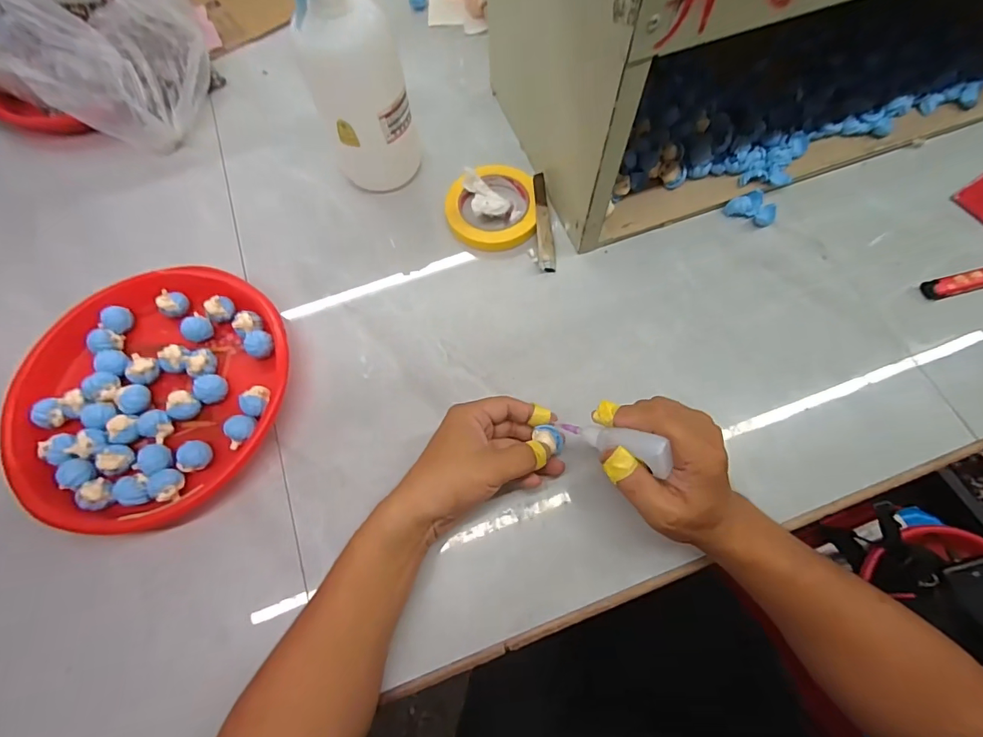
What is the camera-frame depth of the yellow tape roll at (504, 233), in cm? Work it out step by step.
Edge pixels: (444, 207), (536, 207)
Actual size across the line of sight ≈ 10.5 cm
Size in pixels = 536 - 444 = 92 px
Focal length ≈ 450 px
Depth = focal length × actual size / size in pixels = 450 × 10.5 / 92 = 51.4 cm
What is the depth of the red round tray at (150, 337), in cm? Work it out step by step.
Edge pixels: (3, 400), (284, 400)
Actual size across the line of sight ≈ 27.2 cm
Size in pixels = 284 - 3 = 281 px
Depth = focal length × actual size / size in pixels = 450 × 27.2 / 281 = 43.6 cm
